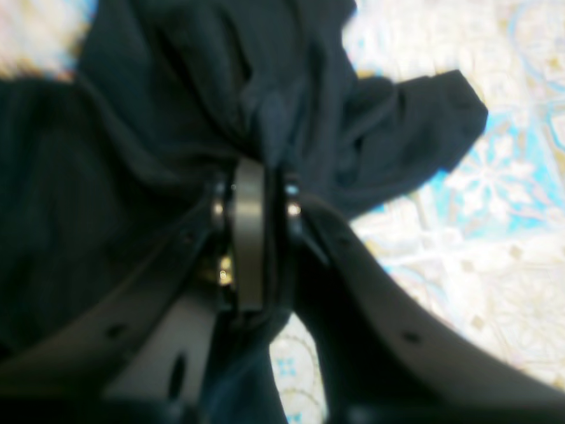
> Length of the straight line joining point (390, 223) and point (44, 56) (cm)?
~25.7 cm
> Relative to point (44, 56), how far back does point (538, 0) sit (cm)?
~5.2 cm
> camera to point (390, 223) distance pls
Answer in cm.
~22.6 cm
